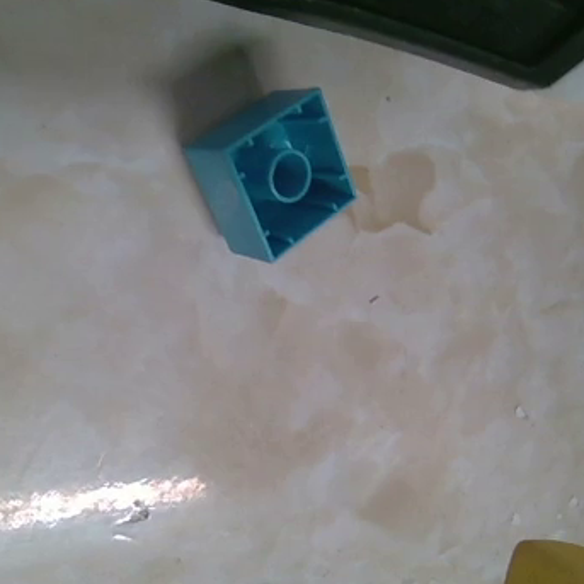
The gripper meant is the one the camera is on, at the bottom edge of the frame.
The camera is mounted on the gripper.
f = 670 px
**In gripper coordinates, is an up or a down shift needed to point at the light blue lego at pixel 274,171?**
up

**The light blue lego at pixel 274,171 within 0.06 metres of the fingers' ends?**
no

